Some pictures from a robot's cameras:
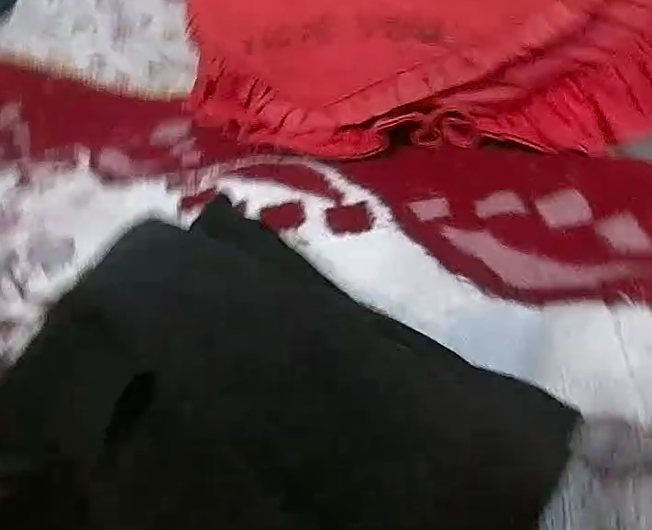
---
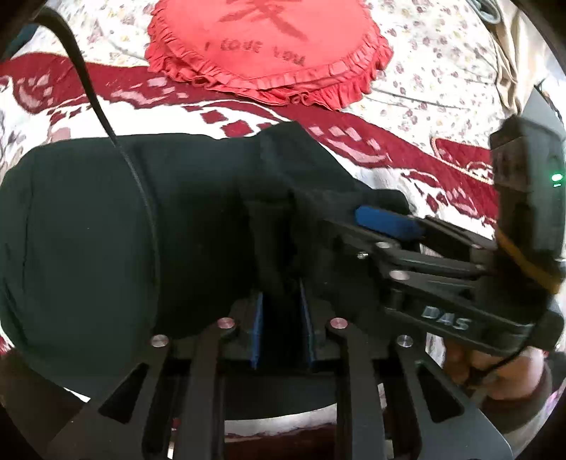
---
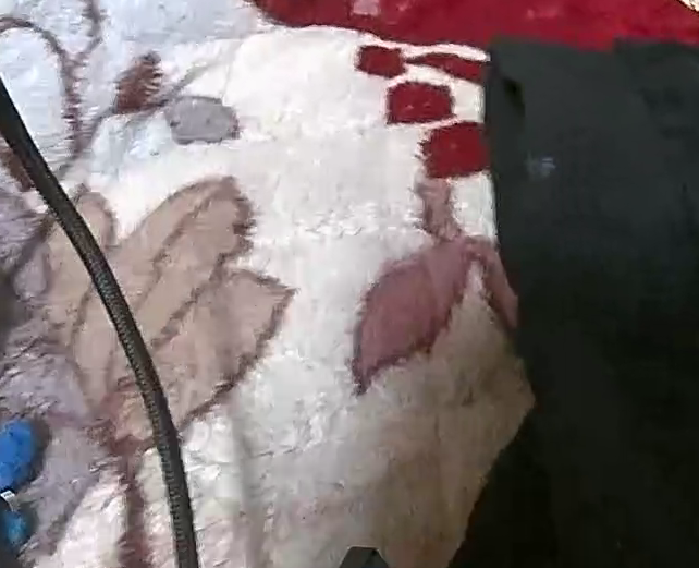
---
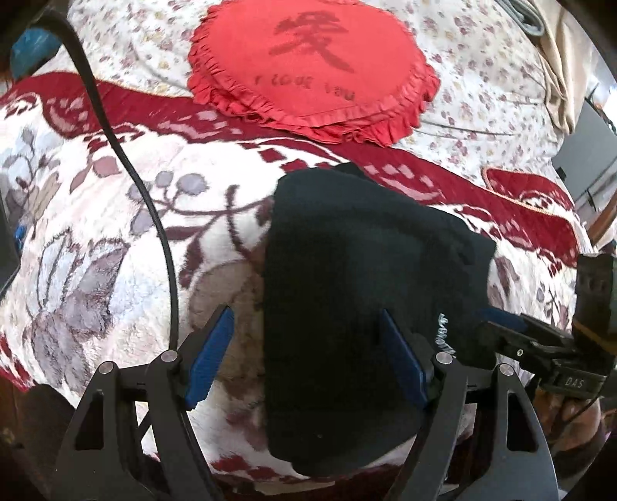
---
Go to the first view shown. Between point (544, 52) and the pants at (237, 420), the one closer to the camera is the pants at (237, 420).
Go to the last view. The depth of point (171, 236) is 0.159 m.
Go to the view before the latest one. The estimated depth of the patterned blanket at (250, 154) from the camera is 0.199 m.
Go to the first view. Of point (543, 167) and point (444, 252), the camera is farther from point (543, 167).
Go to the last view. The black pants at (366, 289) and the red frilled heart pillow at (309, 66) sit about 0.284 m from each other.
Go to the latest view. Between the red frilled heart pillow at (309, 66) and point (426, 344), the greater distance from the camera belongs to the red frilled heart pillow at (309, 66).
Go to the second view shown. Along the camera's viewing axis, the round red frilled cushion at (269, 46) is 0.205 m out.
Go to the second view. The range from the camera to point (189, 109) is 0.185 m.
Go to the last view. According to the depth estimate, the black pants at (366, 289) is 0.130 m from the camera.
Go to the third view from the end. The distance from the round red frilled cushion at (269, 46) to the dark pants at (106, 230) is 0.274 m.
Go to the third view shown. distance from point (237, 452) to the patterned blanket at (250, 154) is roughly 0.094 m
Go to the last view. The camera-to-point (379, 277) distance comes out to 0.135 m.
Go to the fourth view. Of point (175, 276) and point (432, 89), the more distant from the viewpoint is point (432, 89).
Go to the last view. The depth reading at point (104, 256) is 0.136 m.
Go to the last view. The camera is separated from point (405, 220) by 0.154 m.
